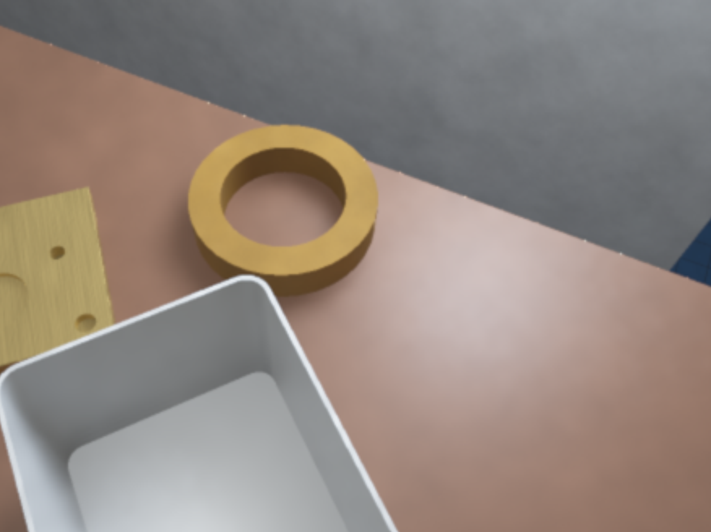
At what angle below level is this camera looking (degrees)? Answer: 57°
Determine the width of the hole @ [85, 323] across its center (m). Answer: 0.012 metres
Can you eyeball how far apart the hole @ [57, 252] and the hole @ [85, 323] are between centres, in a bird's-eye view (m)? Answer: 0.053 metres
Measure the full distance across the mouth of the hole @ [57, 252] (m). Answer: 0.010 metres
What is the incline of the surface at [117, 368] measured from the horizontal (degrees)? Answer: 90°
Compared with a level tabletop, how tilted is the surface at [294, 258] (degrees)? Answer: 0°
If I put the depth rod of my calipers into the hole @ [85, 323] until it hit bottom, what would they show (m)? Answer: 0.006 metres
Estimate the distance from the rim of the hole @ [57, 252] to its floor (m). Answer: 0.009 metres
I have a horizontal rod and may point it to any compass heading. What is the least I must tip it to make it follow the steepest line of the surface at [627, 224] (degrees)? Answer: 90°
